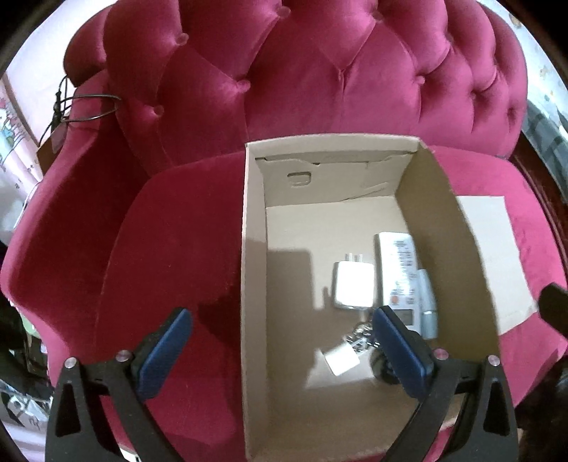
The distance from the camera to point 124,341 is 9.5 in.
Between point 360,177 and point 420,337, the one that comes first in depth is point 420,337.
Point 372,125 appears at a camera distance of 14.1 in.
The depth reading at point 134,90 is 11.0 in.
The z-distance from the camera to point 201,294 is 10.5 in.
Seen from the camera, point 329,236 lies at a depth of 11.2 in.
